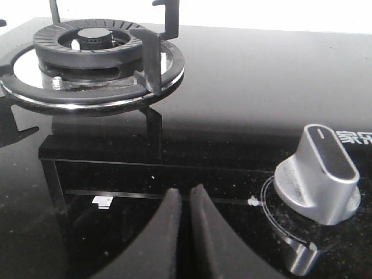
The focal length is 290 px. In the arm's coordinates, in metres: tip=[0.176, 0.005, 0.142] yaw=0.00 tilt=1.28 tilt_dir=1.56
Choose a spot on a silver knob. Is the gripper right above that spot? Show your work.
Silver knob: at (318, 174)
Going straight down, the gripper lands at: (180, 256)
Offset right in the picture ≈ 0.063 m
Offset up in the picture ≈ 0.022 m
Picture right, in the arm's axes = (cos(yaw), sin(yaw)) = (cos(0.00), sin(0.00)) = (1.000, 0.000)
Picture up, in the arm's axes = (-sin(yaw), cos(yaw)) = (0.000, 1.000)
Move = offset right * picture right + offset up * picture up = 0.063 * (1.000, 0.000) + 0.022 * (0.000, 1.000) = (0.063, 0.022) m
Goal = tip + move = (0.176, 0.005) + (0.063, 0.022) = (0.239, 0.027) m
Distance to move = sqrt(0.063^2 + 0.022^2) = 0.067 m
Lined up (within 0.02 m)? 0.067 >= 0.02, so no
